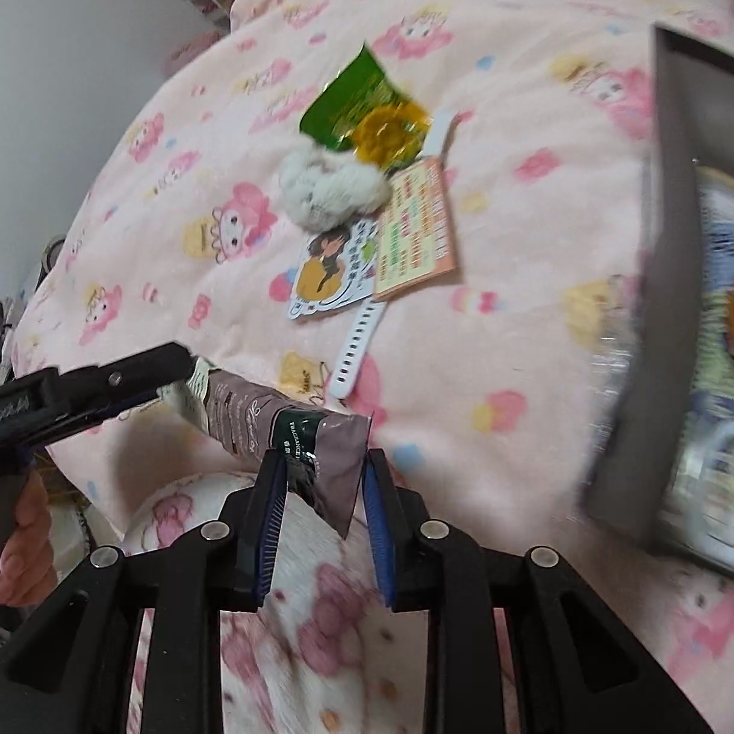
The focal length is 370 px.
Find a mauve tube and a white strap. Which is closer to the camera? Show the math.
Mauve tube: at (268, 421), depth ~ 12.7 cm
White strap: at (358, 343), depth ~ 21.7 cm
Comparison: 12.7 < 21.7
Answer: mauve tube
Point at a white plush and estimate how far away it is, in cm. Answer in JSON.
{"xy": [328, 186], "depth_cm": 24.7}
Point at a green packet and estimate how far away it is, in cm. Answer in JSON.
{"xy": [358, 102], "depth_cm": 27.0}
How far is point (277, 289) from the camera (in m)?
0.273
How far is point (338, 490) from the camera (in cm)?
11.1
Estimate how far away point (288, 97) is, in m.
0.339
